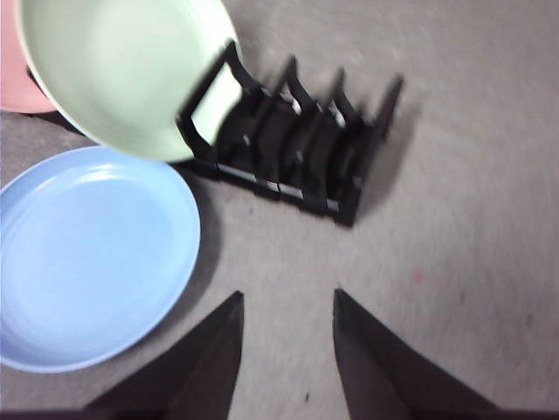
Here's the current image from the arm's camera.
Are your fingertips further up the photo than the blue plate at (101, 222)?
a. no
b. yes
a. no

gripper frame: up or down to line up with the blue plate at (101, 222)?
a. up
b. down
b. down

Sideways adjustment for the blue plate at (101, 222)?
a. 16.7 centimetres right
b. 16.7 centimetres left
b. 16.7 centimetres left

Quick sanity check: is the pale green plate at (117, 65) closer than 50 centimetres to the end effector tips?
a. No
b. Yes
b. Yes

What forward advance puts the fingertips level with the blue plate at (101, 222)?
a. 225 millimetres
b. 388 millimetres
a. 225 millimetres

